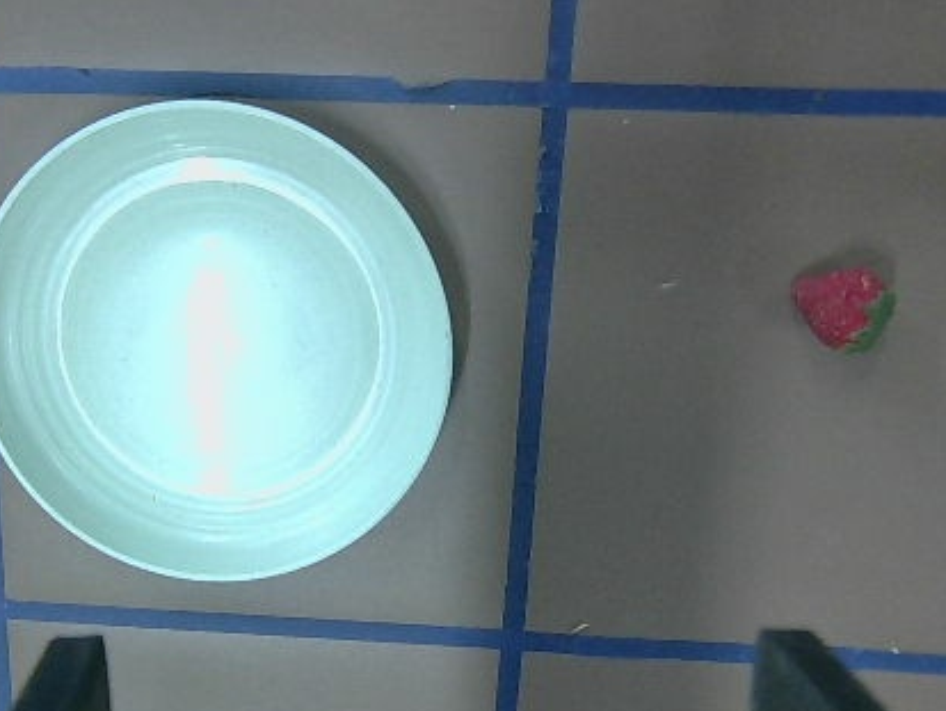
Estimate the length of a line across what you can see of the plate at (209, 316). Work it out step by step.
True span: about 19.7 cm
Endpoints: (210, 101), (210, 579)
Span in pixels = 579 - 101 = 478 px
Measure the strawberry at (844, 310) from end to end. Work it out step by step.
True span: about 3.2 cm
Endpoints: (844, 268), (844, 350)
Span in pixels = 350 - 268 = 82 px
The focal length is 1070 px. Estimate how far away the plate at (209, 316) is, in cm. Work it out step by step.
Distance from the camera = focal length * true span / span in pixels = 1070 * 19.7 / 478 = 44.1 cm
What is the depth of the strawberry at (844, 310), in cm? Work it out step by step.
Distance from the camera = focal length * true span / span in pixels = 1070 * 3.2 / 82 = 41.8 cm
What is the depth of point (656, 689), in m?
0.481
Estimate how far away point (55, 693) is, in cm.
12.6
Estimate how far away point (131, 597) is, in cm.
48.9
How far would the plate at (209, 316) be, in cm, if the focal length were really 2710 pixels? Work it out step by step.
Distance from the camera = focal length * true span / span in pixels = 2710 * 19.7 / 478 = 111.7 cm
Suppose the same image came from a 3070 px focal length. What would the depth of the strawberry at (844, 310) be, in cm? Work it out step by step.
Distance from the camera = focal length * true span / span in pixels = 3070 * 3.2 / 82 = 119.8 cm
